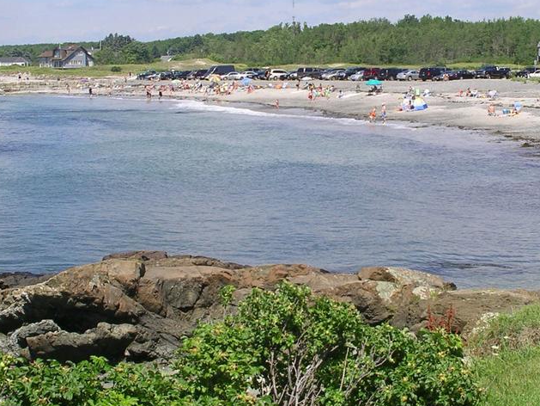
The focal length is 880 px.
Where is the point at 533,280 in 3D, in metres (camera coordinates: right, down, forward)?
(6.09, 1.79, 20.31)

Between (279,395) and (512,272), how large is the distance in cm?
1402

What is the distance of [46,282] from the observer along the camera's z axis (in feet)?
48.3

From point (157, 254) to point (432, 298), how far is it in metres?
7.97

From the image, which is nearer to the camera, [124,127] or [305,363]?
[305,363]

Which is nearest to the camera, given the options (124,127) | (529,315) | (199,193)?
(529,315)

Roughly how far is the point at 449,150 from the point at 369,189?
14.4m

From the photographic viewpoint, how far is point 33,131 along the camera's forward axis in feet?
227

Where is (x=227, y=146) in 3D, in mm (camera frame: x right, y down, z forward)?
(-2560, -3441, 53601)

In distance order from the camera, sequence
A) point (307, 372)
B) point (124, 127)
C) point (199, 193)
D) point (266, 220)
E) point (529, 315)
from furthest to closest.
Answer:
point (124, 127), point (199, 193), point (266, 220), point (529, 315), point (307, 372)

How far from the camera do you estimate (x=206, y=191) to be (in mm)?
36538

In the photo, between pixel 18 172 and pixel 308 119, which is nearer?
pixel 18 172

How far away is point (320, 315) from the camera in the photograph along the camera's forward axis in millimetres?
8679

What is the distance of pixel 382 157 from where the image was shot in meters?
46.0

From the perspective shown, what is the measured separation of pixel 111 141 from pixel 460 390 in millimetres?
52733

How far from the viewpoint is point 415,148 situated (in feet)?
164

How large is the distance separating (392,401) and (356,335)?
0.72 meters

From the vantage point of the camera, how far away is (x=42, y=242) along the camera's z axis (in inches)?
1036

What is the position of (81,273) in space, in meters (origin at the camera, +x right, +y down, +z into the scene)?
(-3.30, 1.23, 15.61)

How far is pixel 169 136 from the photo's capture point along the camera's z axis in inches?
2428

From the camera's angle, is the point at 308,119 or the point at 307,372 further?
the point at 308,119

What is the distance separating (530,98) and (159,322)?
6303 centimetres

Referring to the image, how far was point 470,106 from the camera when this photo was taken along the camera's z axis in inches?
2817
